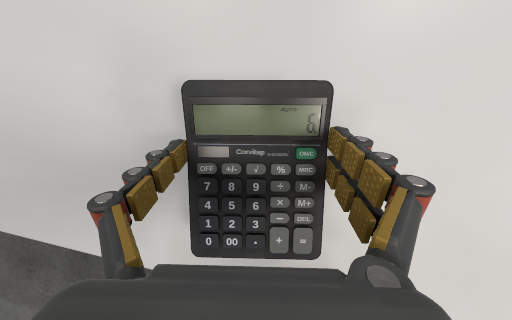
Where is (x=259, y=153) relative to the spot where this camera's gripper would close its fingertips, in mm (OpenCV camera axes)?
(3, 0, -1)

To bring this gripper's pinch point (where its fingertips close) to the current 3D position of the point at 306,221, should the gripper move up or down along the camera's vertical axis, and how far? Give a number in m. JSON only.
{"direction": "down", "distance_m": 0.058}

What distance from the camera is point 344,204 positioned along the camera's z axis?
13.6cm

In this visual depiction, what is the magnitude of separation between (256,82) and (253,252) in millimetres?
144

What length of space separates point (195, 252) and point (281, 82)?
16.3 cm

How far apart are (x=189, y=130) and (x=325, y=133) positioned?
111mm

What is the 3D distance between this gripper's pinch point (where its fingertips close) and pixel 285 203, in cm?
4.9

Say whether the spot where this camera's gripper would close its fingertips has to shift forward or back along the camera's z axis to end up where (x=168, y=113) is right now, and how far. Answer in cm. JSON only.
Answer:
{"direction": "forward", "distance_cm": 6.0}

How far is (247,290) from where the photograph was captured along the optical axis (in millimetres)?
46

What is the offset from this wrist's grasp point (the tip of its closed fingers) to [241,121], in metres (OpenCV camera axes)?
(-0.012, -0.025, -0.007)

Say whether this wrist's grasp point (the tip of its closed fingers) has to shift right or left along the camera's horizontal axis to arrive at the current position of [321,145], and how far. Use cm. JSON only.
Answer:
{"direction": "right", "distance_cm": 5.4}

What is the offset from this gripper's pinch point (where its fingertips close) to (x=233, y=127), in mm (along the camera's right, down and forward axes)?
(-19, -21, -5)

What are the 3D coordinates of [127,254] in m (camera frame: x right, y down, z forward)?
(-0.046, 0.034, 0.072)

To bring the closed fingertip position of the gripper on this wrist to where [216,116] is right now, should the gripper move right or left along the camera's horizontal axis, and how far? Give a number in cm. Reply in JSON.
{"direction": "left", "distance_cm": 3.2}

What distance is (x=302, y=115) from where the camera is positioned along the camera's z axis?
0.521ft

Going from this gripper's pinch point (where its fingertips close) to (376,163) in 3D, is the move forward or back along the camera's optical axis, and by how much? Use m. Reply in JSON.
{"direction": "back", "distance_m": 0.062}

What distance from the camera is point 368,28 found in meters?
0.216

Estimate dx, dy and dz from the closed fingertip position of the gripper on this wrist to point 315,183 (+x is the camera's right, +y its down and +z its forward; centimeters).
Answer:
(5.0, 2.5, 0.2)

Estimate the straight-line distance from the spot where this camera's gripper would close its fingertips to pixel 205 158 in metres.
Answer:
0.043

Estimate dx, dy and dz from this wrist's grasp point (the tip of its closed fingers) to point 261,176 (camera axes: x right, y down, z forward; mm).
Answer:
(4, 19, 2)
